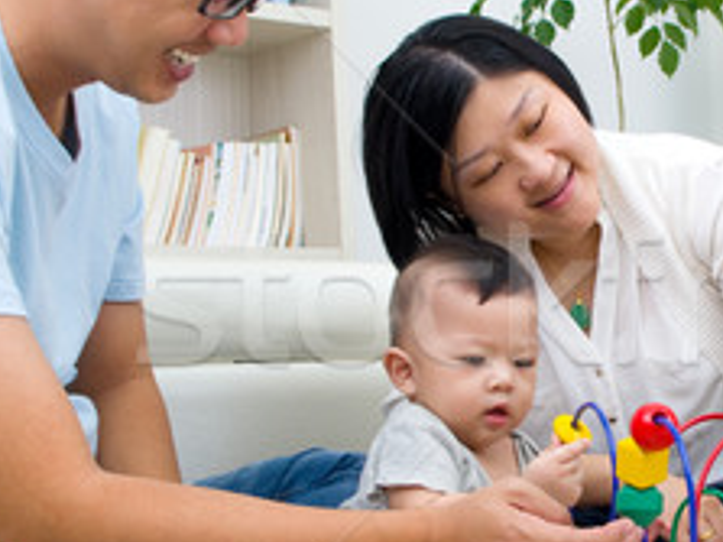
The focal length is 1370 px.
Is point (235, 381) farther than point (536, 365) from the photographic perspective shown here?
Yes

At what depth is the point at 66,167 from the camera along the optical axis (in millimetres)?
1023

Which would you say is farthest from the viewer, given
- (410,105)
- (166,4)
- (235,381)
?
(235,381)

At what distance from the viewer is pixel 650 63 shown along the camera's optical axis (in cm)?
319

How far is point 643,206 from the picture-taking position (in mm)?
1324

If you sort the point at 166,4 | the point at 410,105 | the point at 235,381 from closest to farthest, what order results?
the point at 166,4 < the point at 410,105 < the point at 235,381

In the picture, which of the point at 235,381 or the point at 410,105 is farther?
the point at 235,381

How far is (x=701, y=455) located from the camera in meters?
1.35

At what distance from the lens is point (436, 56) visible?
1.26 metres

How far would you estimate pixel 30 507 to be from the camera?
2.67 feet

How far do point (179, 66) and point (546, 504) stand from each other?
0.40 m

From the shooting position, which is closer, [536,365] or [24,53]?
[24,53]

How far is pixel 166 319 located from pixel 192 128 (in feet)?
3.54

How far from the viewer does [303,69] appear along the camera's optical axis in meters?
2.63

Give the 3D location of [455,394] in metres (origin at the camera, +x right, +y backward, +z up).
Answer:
(0.09, -1.23, -0.11)

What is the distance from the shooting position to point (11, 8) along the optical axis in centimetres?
98

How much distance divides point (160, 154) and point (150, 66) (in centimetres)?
152

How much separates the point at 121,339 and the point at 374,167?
0.97 ft

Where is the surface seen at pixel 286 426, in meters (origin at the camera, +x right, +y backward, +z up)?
(-0.09, -1.70, -0.19)

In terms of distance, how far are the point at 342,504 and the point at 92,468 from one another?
20.6 inches

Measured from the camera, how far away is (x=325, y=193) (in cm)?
255

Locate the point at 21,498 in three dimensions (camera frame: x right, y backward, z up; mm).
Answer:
(-189, -811, -129)

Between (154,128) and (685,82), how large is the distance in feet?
4.39
